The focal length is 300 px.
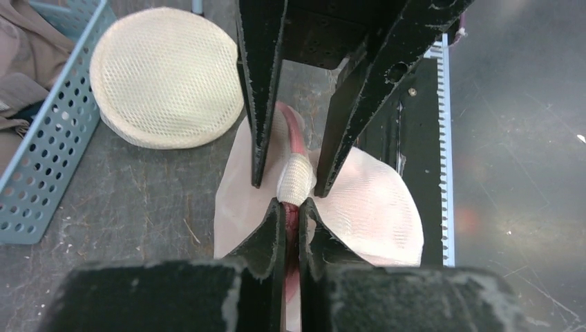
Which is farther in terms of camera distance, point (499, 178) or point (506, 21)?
point (506, 21)

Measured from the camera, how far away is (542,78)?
0.41 m

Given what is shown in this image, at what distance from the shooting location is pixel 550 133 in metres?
0.38

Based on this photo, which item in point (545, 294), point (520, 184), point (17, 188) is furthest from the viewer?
point (520, 184)

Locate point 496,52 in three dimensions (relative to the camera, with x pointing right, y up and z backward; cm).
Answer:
(28.7, 16.5, -42.7)

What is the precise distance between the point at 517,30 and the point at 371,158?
1.343ft

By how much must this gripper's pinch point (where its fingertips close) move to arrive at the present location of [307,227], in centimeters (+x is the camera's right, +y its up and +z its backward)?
(0.5, -0.2, 4.8)

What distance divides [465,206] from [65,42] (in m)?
0.53

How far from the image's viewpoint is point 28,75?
33.5cm

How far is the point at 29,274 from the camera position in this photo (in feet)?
1.03

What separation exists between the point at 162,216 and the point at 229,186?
187mm

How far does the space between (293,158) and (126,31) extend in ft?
0.97

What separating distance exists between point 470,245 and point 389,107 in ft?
0.63

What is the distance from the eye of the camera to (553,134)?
1.260 ft

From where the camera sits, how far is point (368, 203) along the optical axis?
7.66 inches

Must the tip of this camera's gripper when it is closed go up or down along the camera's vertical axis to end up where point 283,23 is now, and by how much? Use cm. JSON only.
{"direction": "up", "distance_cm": 7.3}

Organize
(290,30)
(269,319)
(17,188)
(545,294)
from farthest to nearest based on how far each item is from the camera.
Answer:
(545,294) → (17,188) → (290,30) → (269,319)

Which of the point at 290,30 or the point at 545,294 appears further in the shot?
the point at 545,294

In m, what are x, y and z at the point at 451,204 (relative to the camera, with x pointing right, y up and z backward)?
(0.181, -0.044, -0.349)

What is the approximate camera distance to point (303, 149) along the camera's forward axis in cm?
14.9

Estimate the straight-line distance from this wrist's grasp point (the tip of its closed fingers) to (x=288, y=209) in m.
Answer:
0.02

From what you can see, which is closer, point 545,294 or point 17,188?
point 17,188

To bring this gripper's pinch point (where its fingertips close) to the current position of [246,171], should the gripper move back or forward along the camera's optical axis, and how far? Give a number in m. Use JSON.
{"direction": "forward", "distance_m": 0.038}

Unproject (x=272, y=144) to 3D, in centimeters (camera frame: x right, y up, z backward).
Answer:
(-1.4, 1.2, -16.5)

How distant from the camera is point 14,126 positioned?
1.082 feet

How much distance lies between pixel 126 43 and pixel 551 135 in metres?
0.53

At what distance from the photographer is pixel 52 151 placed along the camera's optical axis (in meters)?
0.31
